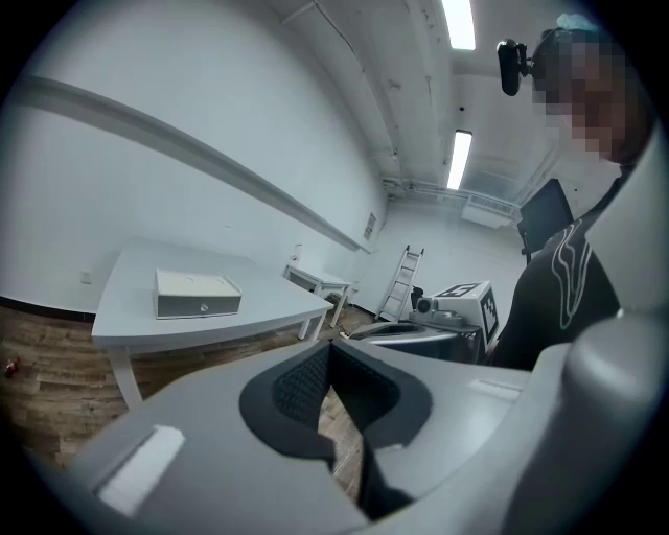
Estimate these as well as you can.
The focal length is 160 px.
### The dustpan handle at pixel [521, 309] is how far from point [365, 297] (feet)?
not in frame

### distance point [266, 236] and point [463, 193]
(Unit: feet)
11 feet

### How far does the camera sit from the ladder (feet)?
11 feet

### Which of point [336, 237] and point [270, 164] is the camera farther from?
point [336, 237]

